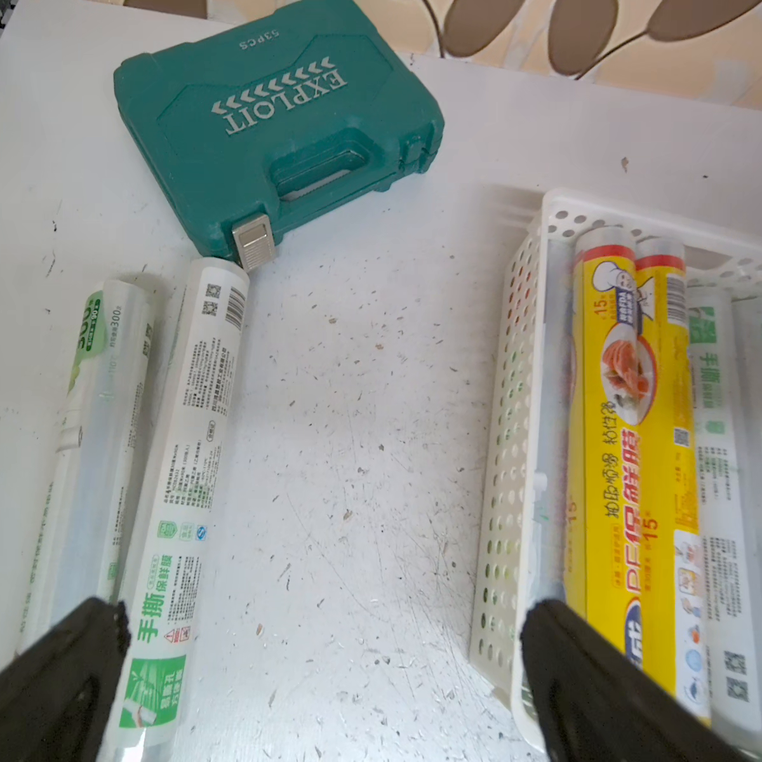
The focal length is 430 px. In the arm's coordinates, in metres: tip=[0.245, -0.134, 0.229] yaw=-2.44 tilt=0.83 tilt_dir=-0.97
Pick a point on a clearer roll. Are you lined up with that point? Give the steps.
Clearer roll: pixel (96, 421)
Spot straight below the gripper: (290, 572)
Offset right in the picture ≈ -0.131 m
Offset up in the picture ≈ 0.088 m
Picture right, in the arm's axes = (cos(yaw), sin(yaw)) = (cos(-2.44), sin(-2.44)) = (-0.764, -0.645)
Picture up, in the arm's axes = (-sin(yaw), cos(yaw)) = (0.645, -0.764)
Move = offset right * picture right + offset up * picture up = -0.131 * (-0.764, -0.645) + 0.088 * (0.645, -0.764) = (0.157, 0.017) m
New position = tip + move = (0.245, -0.134) + (0.157, 0.017) = (0.402, -0.117) m
Length of the move = sqrt(0.157^2 + 0.017^2) = 0.158 m
Lined up (within 0.02 m)? 0.158 >= 0.02, so no
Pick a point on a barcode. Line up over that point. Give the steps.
Barcode: pixel (235, 308)
Spot straight below the gripper: (290, 572)
Offset right in the picture ≈ -0.047 m
Offset up in the picture ≈ 0.172 m
Picture right, in the arm's axes = (cos(yaw), sin(yaw)) = (cos(-2.44), sin(-2.44)) = (-0.764, -0.645)
Picture up, in the arm's axes = (-sin(yaw), cos(yaw)) = (0.645, -0.764)
Move = offset right * picture right + offset up * picture up = -0.047 * (-0.764, -0.645) + 0.172 * (0.645, -0.764) = (0.147, -0.101) m
New position = tip + move = (0.245, -0.134) + (0.147, -0.101) = (0.392, -0.235) m
Length of the move = sqrt(0.147^2 + (-0.101)^2) = 0.178 m
Already lined up (within 0.02 m)? 0.178 >= 0.02, so no
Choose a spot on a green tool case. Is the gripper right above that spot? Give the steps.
Green tool case: pixel (276, 126)
Spot straight below the gripper: (290, 572)
Offset right in the picture ≈ -0.022 m
Offset up in the picture ≈ 0.324 m
Picture right, in the arm's axes = (cos(yaw), sin(yaw)) = (cos(-2.44), sin(-2.44)) = (-0.764, -0.645)
Picture up, in the arm's axes = (-sin(yaw), cos(yaw)) = (0.645, -0.764)
Move = offset right * picture right + offset up * picture up = -0.022 * (-0.764, -0.645) + 0.324 * (0.645, -0.764) = (0.226, -0.233) m
New position = tip + move = (0.245, -0.134) + (0.226, -0.233) = (0.471, -0.367) m
Length of the move = sqrt(0.226^2 + (-0.233)^2) = 0.325 m
Lined up (within 0.02 m)? 0.325 >= 0.02, so no
